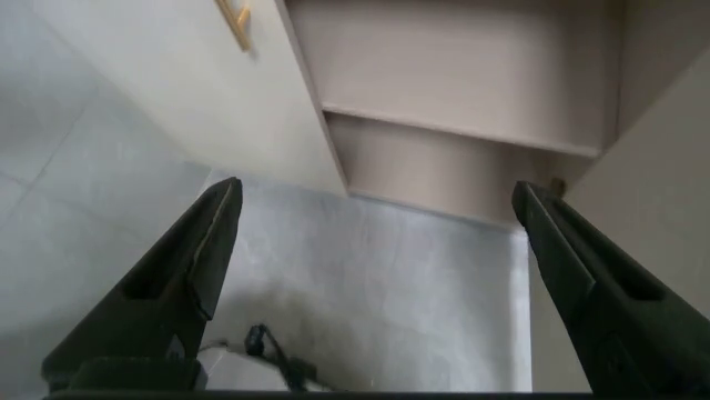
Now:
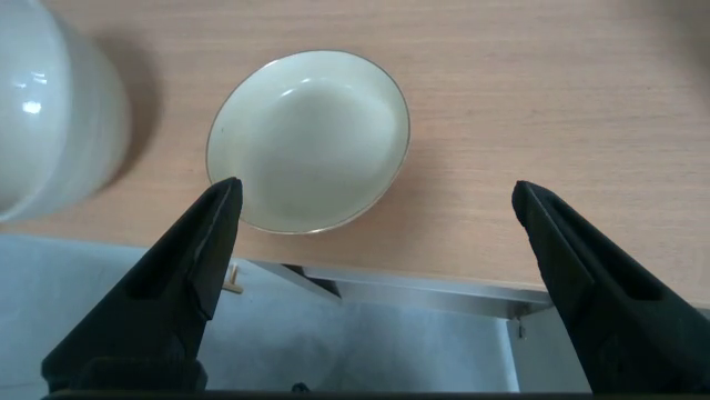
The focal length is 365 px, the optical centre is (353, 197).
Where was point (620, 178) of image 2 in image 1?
out of view
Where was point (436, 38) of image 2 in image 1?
out of view
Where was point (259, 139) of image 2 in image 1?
out of view
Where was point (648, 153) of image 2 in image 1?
out of view
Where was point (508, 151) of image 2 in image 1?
out of view
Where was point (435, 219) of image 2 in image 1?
out of view
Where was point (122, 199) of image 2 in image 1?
out of view
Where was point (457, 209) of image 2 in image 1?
out of view
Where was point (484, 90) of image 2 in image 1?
out of view
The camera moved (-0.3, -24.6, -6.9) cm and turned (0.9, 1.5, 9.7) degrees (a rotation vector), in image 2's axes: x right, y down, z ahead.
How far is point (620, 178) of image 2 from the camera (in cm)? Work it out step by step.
Same point in image 1: out of view, so can't triangulate
Depth ≈ 22.7 cm
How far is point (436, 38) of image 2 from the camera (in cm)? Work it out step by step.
Same point in image 1: out of view, so can't triangulate
Depth ≈ 30.0 cm
